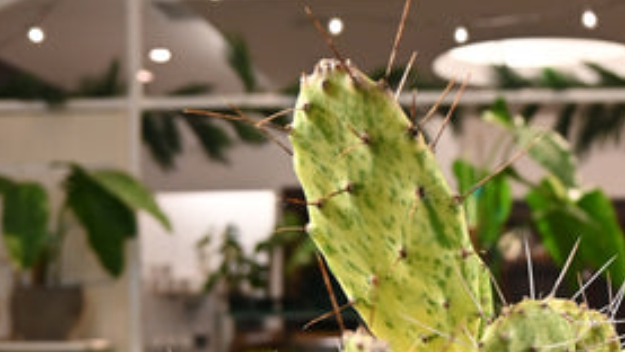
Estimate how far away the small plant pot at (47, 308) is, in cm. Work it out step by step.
Edges: (10, 311), (83, 311)
Actual size ≈ 26.4 cm
Apparent size = 83 − 10 = 73 px
Focal length ≈ 1270 px
Distance = focal length × actual size / apparent size = 1270 × 26.4 / 73 = 459.3 cm
